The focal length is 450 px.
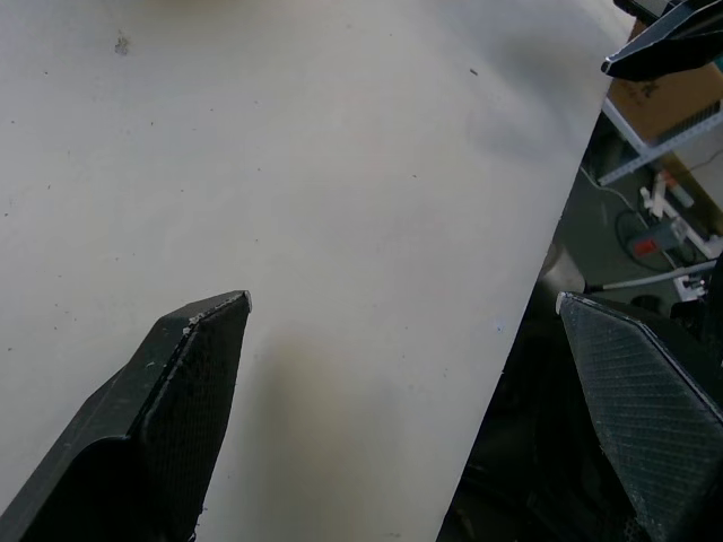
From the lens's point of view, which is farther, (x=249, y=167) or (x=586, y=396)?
(x=249, y=167)

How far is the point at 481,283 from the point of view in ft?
0.553

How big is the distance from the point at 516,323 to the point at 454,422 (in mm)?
51

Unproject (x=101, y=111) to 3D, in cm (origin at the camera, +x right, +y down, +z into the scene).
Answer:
(-7.2, -4.4, 12.1)

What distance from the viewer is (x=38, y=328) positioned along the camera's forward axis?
0.099 metres

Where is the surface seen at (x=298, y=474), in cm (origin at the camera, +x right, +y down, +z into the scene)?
(-1.5, 5.0, 10.7)

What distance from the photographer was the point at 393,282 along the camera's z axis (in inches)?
5.83

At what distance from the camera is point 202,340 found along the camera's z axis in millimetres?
71

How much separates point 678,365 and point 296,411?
84mm

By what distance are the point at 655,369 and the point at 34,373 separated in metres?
0.120

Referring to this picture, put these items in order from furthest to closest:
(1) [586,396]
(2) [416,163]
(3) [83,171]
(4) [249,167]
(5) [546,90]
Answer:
(5) [546,90] > (2) [416,163] > (4) [249,167] > (3) [83,171] > (1) [586,396]

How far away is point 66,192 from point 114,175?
0.012m

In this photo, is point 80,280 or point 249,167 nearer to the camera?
point 80,280

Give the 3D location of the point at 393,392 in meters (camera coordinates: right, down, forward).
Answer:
(0.010, 0.036, 0.133)

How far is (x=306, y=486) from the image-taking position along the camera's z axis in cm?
10.7

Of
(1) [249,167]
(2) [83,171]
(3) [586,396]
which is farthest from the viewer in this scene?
(1) [249,167]

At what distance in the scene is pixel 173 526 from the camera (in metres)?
0.062

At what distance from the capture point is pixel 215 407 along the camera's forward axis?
0.076m

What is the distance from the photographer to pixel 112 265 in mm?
108

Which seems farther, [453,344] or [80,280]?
[453,344]

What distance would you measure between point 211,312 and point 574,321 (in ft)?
0.244

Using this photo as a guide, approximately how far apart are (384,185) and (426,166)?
27mm

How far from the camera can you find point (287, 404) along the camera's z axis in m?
0.114
